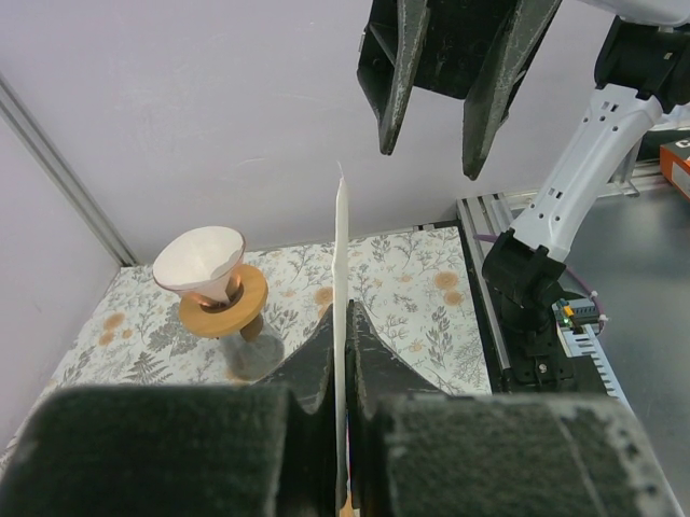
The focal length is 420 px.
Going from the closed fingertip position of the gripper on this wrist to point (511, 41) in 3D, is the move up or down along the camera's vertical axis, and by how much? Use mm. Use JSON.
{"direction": "up", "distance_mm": 104}

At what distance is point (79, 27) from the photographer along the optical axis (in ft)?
2.076

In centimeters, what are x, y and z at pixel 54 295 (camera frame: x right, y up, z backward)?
(-53.5, -6.5, -75.3)

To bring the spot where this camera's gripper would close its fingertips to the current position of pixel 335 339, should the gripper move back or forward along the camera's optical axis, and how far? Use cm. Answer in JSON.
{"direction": "back", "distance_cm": 4.3}

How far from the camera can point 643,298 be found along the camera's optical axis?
584 mm

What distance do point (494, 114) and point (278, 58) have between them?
59.0cm

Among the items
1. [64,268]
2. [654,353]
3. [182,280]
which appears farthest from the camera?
[64,268]

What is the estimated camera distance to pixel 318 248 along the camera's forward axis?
817 millimetres

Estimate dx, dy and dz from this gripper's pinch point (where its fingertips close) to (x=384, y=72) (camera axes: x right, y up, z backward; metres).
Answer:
(0.018, 0.112, -0.058)

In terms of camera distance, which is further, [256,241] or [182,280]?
[256,241]

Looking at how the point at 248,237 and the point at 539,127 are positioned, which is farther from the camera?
the point at 248,237

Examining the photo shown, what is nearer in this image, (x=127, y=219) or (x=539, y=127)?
(x=539, y=127)

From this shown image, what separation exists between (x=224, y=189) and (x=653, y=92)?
26.94 inches

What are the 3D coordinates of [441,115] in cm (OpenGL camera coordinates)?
(15.4, 24.6, -72.0)

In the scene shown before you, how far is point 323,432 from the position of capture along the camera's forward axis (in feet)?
0.145

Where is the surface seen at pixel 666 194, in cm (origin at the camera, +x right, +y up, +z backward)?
(55.0, 11.4, -72.8)

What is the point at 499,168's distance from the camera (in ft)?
2.595

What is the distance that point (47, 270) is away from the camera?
2.441ft

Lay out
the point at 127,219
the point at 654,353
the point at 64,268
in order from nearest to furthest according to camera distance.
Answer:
the point at 654,353 < the point at 64,268 < the point at 127,219

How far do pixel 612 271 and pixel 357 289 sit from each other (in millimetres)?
394

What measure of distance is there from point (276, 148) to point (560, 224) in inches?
19.67

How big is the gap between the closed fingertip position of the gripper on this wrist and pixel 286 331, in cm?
54.7

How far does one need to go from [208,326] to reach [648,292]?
601 millimetres

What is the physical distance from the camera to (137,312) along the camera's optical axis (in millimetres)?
782

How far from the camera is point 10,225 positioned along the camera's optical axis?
68.6 centimetres

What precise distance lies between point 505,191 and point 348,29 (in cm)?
41.8

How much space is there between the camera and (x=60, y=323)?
29.84 inches
